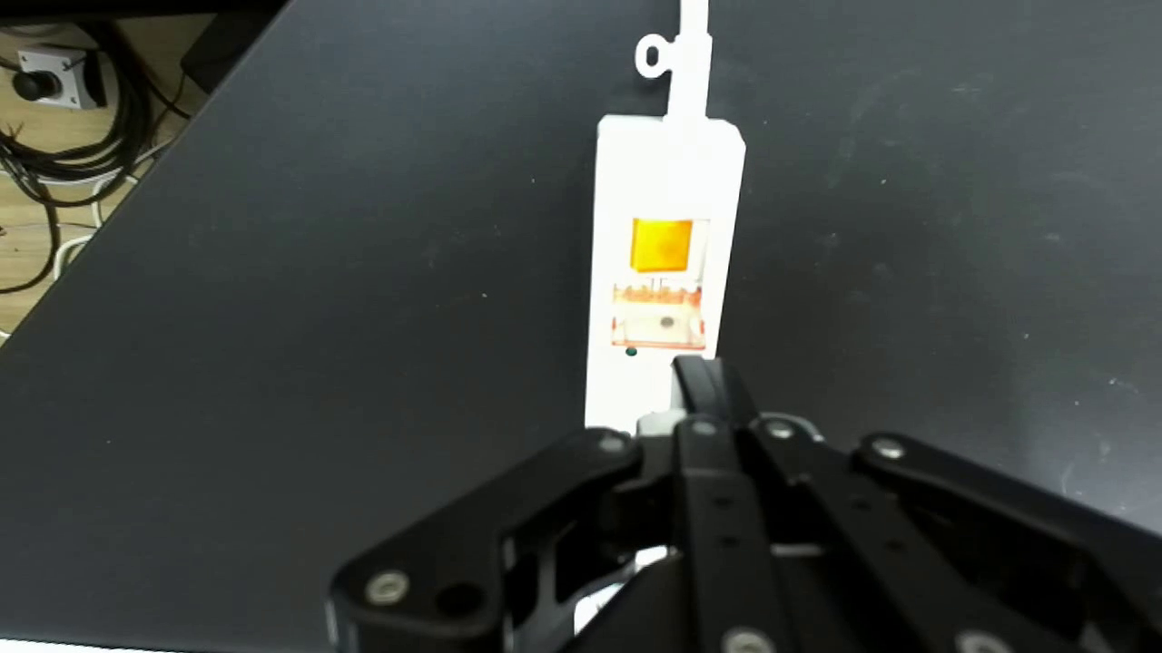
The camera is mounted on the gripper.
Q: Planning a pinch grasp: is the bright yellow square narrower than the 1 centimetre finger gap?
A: No.
